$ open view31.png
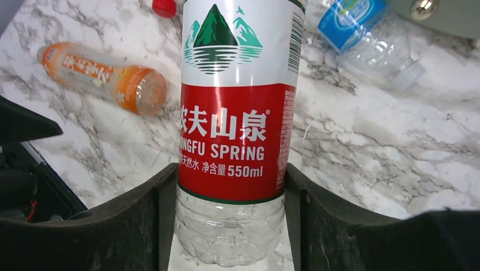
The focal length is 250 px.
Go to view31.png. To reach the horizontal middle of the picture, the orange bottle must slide right.
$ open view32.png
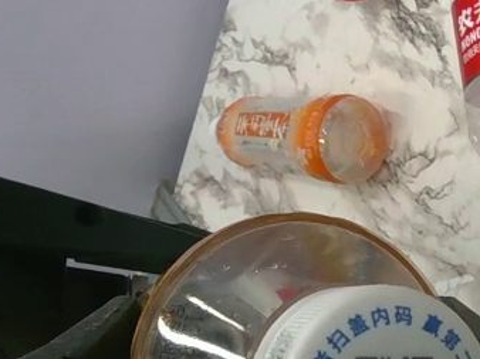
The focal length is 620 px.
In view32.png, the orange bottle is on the right.
